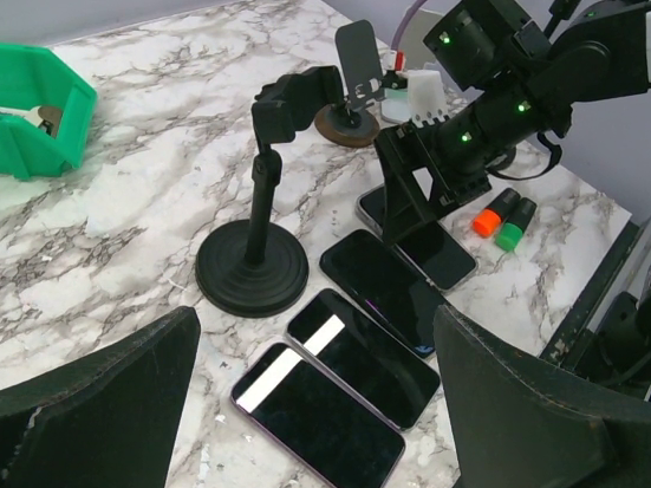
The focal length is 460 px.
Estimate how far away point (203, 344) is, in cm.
41.2
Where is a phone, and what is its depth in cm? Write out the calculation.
Location: (294, 403)
Opposite edges: (251, 368), (387, 478)
Span in pixels = √((387 − 251)² + (478 − 368)²) = 175 px
Real span ≈ 14.5 cm
Depth = focal length × real span ÷ span in pixels = 460 × 14.5 ÷ 175 = 38.1 cm
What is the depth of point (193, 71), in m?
0.641
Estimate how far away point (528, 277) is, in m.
0.555
